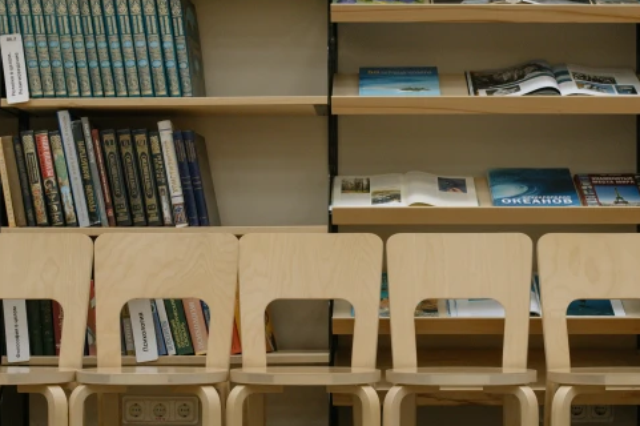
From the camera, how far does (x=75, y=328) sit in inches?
121

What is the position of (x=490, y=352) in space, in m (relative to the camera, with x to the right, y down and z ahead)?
(0.53, 0.43, 3.52)

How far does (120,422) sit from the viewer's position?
10.8 feet

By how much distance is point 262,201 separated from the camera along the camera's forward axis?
12.1ft

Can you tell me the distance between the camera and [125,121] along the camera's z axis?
146 inches

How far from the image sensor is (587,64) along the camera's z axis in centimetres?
362

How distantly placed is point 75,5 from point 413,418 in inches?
60.6

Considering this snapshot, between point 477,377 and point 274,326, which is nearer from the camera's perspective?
point 477,377

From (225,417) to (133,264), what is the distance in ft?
1.59

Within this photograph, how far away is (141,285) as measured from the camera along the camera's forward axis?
307 cm

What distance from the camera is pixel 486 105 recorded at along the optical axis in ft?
11.0

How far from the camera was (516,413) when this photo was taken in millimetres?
3067

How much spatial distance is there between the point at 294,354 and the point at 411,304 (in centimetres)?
62

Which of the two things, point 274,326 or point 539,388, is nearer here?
point 539,388

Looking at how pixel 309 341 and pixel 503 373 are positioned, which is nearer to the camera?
pixel 503 373

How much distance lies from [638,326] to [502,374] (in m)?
0.74

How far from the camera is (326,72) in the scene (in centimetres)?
368

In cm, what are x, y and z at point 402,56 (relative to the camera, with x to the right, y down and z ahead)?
(26, -49, 367)

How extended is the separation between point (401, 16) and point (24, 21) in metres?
1.10

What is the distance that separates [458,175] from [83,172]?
1.15 meters

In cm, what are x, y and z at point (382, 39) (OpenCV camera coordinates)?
(20, -55, 367)
